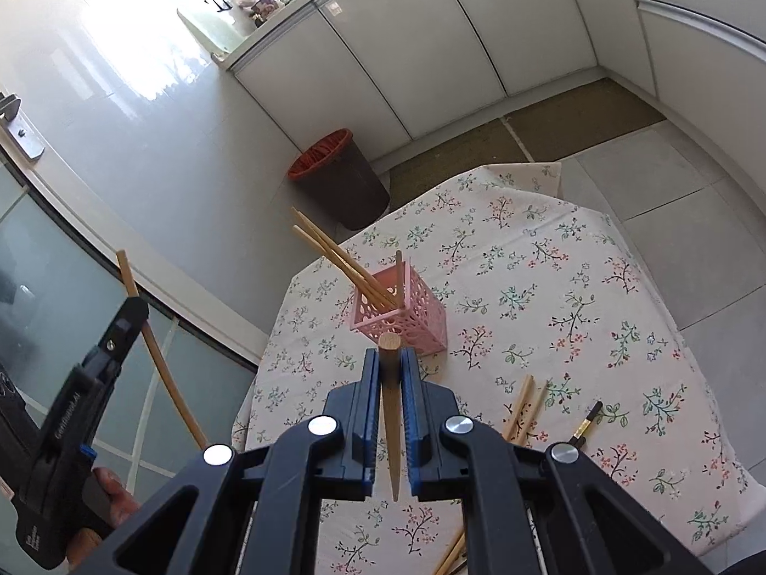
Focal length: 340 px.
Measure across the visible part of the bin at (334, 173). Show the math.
Real span: about 22.0 cm
Edges: (316, 201), (370, 165)
Span in the image = sqrt((370 - 316)^2 + (201 - 165)^2) = 65 px
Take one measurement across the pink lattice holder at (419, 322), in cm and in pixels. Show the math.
Real span: about 9.9 cm
Edges: (367, 336), (437, 298)
Span in the image = sqrt((437 - 367)^2 + (336 - 298)^2) = 80 px
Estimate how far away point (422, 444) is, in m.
0.070
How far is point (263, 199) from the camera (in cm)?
98.7
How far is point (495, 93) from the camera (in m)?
1.065
